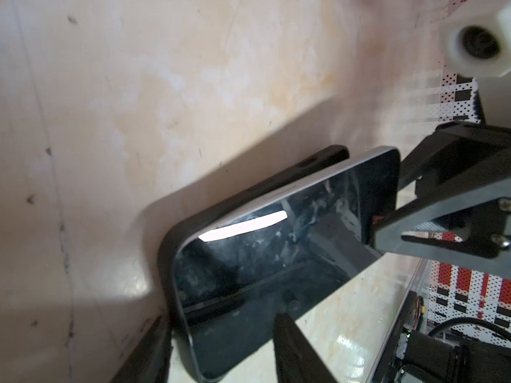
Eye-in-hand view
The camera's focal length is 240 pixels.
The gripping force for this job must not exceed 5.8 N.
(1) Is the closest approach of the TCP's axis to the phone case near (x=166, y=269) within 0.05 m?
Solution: Yes.
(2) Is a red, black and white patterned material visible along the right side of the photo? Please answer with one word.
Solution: Yes
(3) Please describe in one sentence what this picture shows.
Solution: A dark, glossy, phone-like object rests at an angle over a black case on a pale surface, with dark gripper fingers at the bottom edge and another robotic gripper at the right.
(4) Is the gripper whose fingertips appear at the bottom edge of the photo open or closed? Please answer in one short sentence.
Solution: The gripper is open.
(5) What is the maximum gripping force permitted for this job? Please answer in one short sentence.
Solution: The maximum permitted gripping force is 5.8 N.
